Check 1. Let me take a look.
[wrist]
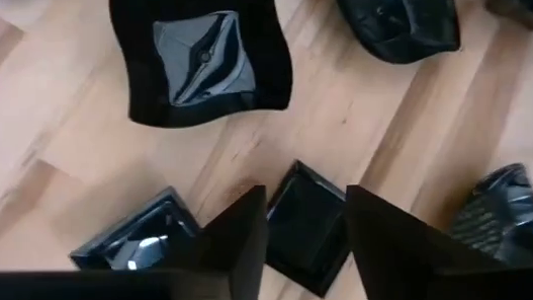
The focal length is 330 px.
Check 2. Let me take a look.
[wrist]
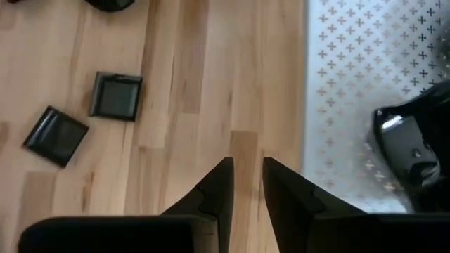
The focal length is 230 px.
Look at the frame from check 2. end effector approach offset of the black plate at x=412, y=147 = 50 mm.
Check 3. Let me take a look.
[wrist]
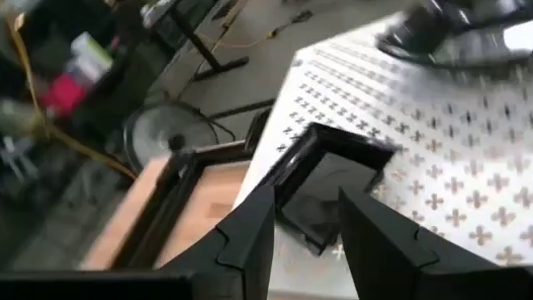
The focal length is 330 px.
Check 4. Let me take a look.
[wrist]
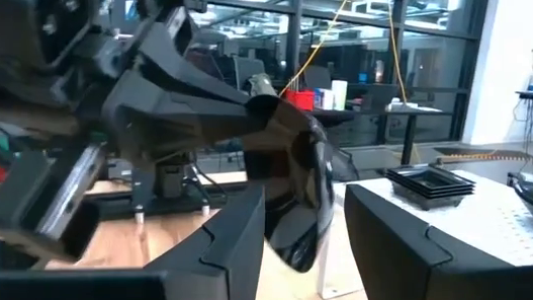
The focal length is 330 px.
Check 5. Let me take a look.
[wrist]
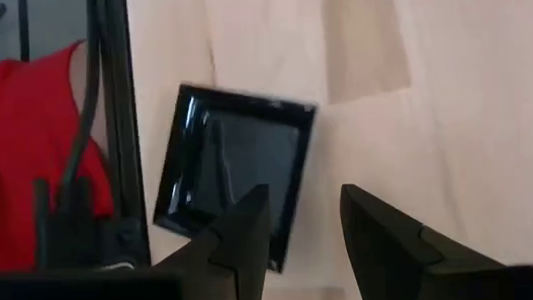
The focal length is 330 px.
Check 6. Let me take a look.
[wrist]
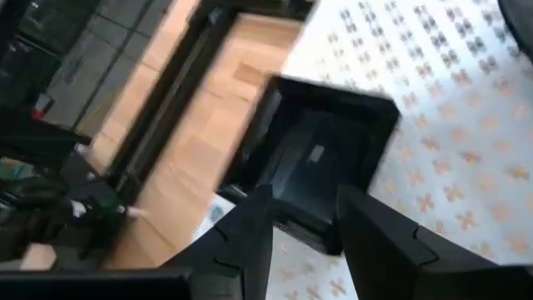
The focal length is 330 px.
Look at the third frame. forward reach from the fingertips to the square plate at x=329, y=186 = 56 mm.
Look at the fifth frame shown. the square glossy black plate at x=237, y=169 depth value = 141 mm.
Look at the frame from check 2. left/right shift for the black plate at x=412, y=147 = 120 mm to the right.
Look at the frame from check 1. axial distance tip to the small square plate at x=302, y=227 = 80 mm.
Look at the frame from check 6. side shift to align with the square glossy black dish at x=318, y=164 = 6 mm to the right.
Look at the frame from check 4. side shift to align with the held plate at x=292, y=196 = 3 mm to the left.
